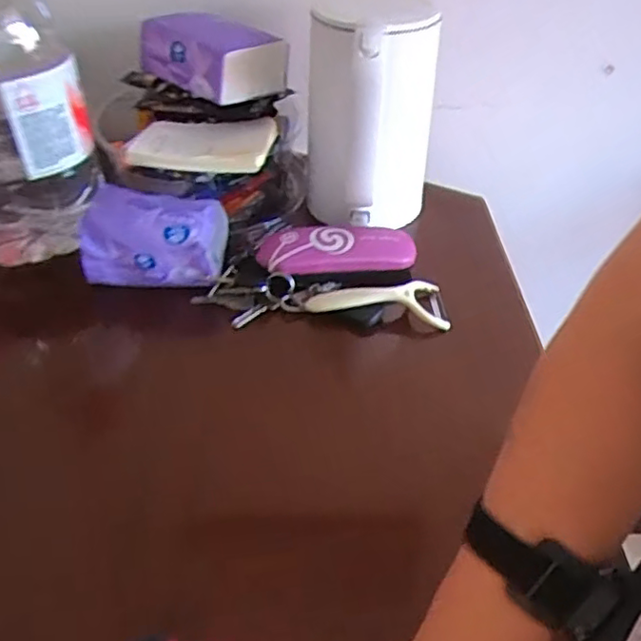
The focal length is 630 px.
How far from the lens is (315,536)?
1.488 m

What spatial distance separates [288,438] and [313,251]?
0.638 meters

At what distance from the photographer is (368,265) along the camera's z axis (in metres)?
0.630

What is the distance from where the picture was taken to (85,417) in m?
0.978

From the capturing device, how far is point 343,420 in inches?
46.74

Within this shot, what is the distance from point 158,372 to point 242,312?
40.5 cm

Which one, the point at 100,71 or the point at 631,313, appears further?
the point at 100,71

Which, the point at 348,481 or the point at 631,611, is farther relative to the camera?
the point at 348,481

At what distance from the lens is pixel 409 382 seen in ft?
3.785

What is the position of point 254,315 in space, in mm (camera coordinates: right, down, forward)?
(-64, -5, 610)

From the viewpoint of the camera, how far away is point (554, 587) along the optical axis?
298 mm

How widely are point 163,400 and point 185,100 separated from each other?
51.1 cm

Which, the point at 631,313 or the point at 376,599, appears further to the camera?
the point at 376,599

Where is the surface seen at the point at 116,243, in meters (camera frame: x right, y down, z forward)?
(-0.193, -0.072, 0.599)

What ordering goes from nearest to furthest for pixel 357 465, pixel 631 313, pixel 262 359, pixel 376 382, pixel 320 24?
pixel 631 313 < pixel 320 24 < pixel 262 359 < pixel 376 382 < pixel 357 465

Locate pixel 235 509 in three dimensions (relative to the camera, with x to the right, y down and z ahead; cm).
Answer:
(-17.7, 39.2, 131.5)

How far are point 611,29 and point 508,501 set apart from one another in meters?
0.695

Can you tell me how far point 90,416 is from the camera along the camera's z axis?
0.980m

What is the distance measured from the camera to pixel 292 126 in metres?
0.753

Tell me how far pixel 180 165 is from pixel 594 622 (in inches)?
20.11

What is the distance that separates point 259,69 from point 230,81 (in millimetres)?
37

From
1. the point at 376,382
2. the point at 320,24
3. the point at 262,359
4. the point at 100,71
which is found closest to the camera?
the point at 320,24

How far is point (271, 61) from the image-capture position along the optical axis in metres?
0.653
